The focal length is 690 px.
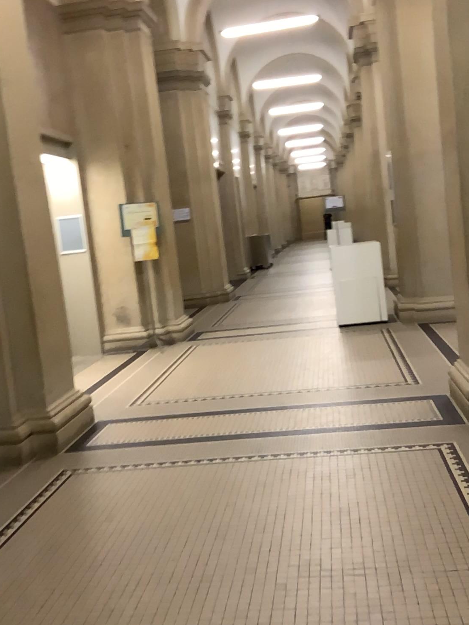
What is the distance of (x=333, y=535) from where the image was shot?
10.1 feet

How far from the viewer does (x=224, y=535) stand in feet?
10.5

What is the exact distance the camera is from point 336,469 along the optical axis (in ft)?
12.6

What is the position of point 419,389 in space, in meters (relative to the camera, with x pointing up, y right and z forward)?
(-0.56, 1.34, 5.00)

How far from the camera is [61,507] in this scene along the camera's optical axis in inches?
148

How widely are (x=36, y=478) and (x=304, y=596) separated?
2.19 metres

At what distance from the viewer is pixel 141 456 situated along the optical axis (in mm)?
4432

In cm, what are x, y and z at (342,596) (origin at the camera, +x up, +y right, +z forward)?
(-105, 40, 259)

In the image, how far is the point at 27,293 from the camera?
4792 mm

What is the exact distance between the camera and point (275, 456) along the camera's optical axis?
4.17 metres

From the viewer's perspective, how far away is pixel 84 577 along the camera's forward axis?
9.77ft

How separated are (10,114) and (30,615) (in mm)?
3220

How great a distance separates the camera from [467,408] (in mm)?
4368

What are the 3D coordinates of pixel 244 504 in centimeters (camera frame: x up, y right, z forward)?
(-97, 5, 353)
